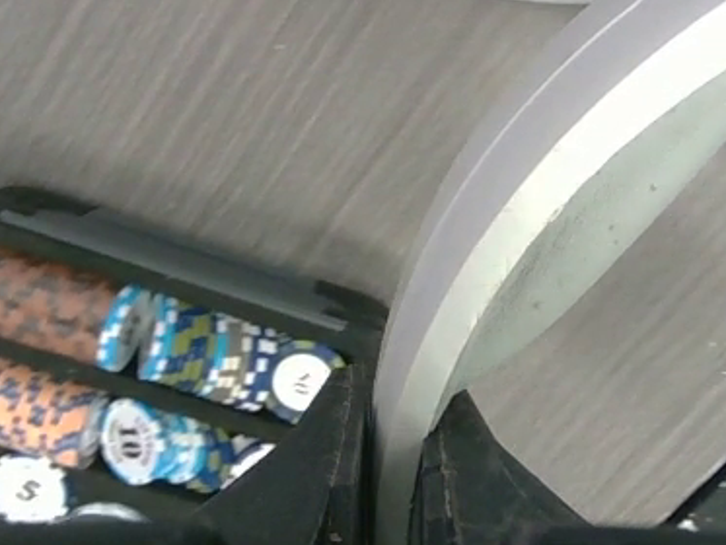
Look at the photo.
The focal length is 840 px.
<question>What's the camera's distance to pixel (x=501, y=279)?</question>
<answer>Approx. 10.3 cm.</answer>
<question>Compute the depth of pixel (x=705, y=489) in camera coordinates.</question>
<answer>Approx. 41.5 cm.</answer>
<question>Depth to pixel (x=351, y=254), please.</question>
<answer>Approx. 40.8 cm.</answer>
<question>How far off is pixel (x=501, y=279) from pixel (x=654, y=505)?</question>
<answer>Approx. 36.4 cm.</answer>
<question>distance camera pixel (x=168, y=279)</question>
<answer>Approx. 36.8 cm.</answer>
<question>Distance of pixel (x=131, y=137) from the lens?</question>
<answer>Approx. 40.8 cm.</answer>
